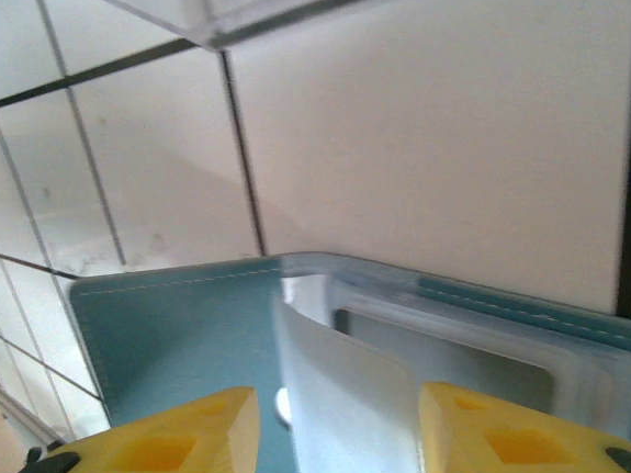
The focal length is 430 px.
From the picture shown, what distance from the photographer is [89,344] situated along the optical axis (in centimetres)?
12.1

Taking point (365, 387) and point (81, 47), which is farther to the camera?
point (81, 47)

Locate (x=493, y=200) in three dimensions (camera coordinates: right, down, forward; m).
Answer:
(0.038, -0.008, 0.091)

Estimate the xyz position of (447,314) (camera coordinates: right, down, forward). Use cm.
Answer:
(3.1, 1.8, 10.0)

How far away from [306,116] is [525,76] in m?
0.054

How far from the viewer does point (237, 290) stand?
0.399 ft

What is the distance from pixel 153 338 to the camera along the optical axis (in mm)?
122

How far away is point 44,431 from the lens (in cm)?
46.4

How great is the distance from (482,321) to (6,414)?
0.681 m

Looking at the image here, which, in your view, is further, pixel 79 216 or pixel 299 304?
pixel 79 216

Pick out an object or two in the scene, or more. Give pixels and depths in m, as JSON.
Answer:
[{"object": "pale card", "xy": [345, 369], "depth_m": 0.105}]

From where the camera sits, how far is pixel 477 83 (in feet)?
0.281

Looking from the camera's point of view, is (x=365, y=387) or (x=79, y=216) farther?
(x=79, y=216)

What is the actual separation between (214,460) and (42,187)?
23.1 cm

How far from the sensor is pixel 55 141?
0.211 metres

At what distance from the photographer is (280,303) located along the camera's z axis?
123 mm

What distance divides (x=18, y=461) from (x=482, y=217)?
2.497 feet

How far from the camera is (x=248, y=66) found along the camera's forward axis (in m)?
0.121
